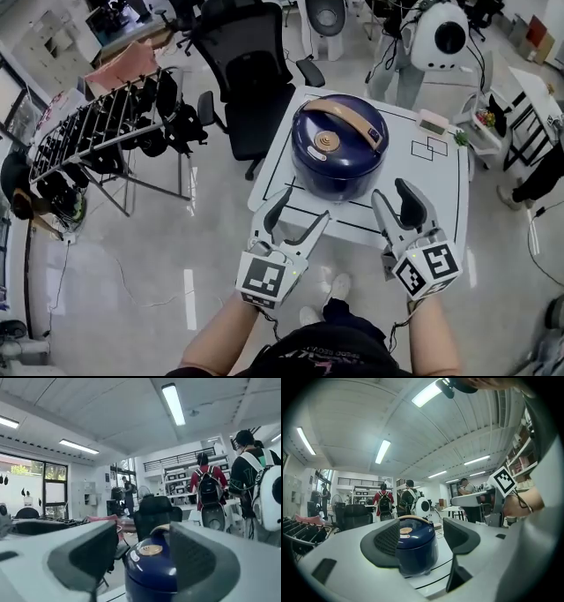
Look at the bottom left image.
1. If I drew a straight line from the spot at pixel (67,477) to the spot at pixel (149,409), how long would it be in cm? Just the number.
402
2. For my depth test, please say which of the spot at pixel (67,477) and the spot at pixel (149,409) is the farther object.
spot at pixel (67,477)
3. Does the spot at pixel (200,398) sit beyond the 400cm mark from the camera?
no
